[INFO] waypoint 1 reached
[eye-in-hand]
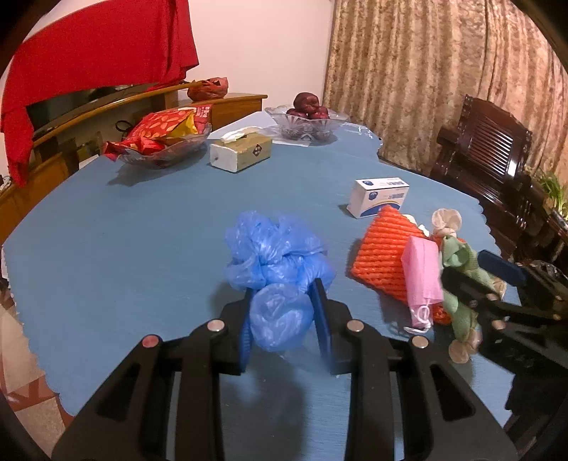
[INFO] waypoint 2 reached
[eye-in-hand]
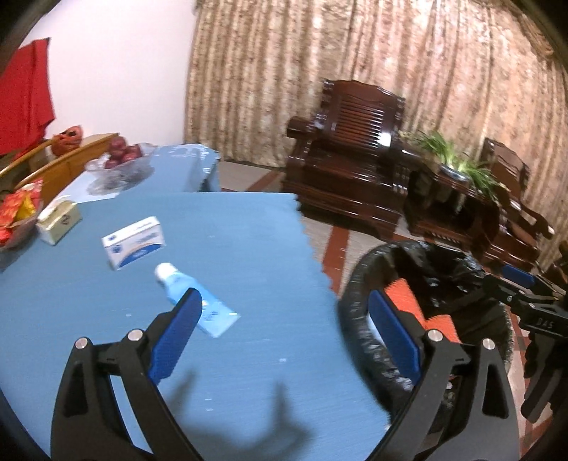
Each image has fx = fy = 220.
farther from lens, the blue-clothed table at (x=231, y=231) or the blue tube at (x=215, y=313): blue-clothed table
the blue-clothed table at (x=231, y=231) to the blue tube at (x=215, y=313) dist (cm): 18.4
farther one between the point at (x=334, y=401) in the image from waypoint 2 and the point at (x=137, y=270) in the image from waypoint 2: point at (x=137, y=270) in the image from waypoint 2
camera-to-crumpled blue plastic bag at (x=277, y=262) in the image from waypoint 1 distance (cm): 11.8
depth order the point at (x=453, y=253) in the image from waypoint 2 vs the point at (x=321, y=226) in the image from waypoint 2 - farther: point at (x=321, y=226) in the image from waypoint 2
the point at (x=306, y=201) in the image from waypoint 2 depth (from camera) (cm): 137.2
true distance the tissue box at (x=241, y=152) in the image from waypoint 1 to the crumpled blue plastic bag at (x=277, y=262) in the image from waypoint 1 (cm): 35.0
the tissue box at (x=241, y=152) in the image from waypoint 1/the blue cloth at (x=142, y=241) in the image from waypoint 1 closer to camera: blue cloth
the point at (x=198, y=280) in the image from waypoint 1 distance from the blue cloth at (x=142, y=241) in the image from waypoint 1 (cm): 12.3
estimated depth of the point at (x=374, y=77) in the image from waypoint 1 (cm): 167.7
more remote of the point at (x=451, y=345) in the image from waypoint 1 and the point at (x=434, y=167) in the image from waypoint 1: point at (x=434, y=167) in the image from waypoint 1
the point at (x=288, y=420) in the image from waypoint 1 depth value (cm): 12.4
